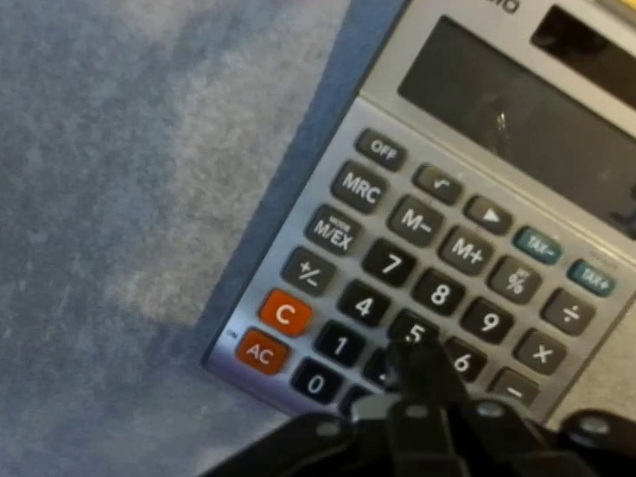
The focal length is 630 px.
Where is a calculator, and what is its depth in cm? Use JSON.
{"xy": [544, 139], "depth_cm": 17.8}
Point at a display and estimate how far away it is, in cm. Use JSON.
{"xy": [467, 85], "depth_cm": 17.5}
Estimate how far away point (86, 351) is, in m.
0.205
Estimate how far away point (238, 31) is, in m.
0.187
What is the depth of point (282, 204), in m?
0.197
